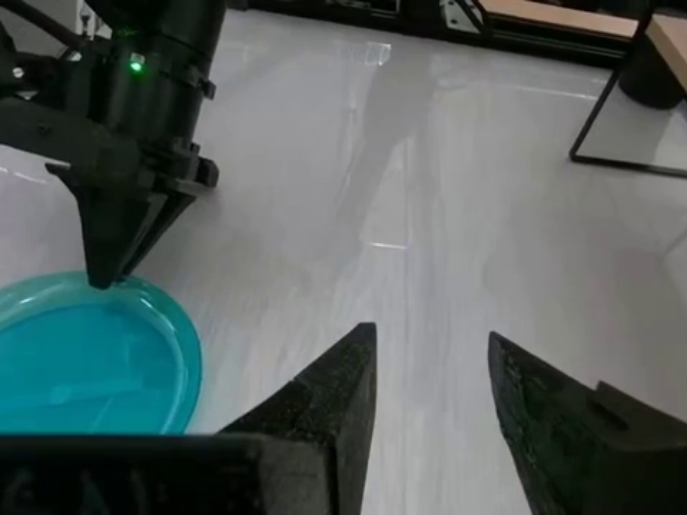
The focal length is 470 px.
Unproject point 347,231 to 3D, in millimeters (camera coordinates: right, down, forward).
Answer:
(4, -21, 367)

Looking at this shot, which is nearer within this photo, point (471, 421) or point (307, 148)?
point (471, 421)

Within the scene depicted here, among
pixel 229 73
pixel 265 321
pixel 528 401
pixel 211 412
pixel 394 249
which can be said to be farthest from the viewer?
pixel 229 73

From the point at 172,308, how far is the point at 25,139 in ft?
0.402

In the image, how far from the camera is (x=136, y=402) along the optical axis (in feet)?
0.887

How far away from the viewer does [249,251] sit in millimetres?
347

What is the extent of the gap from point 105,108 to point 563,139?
0.414 meters

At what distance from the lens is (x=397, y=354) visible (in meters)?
0.304

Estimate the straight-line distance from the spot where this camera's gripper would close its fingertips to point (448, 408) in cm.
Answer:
19.7

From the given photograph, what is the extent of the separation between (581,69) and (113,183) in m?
0.561

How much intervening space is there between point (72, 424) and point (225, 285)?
4.57 inches

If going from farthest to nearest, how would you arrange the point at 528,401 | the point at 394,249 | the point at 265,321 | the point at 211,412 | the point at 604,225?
the point at 604,225
the point at 394,249
the point at 265,321
the point at 211,412
the point at 528,401

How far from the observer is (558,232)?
385 mm

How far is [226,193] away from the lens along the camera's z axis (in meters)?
0.380

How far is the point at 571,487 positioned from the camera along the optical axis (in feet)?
0.211

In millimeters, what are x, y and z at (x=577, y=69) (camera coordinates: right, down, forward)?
(293, -236, 560)

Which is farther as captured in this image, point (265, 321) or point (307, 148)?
point (307, 148)

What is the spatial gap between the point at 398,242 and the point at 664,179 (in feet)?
0.976

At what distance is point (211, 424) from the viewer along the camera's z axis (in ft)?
0.882

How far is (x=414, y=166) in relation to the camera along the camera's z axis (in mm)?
421

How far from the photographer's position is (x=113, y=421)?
0.866ft

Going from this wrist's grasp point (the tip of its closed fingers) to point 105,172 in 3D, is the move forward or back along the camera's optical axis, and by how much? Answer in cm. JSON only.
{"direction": "forward", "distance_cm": 11.9}

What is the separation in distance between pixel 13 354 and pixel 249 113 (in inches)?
10.68

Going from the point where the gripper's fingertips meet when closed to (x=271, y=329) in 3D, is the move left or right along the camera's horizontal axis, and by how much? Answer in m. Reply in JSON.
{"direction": "left", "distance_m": 0.066}

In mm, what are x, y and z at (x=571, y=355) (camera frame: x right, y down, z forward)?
(160, 69, 313)

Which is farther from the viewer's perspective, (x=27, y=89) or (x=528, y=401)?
(x=27, y=89)

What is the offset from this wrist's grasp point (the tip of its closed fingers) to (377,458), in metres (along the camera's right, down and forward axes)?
(-0.001, 0.095, 0.156)
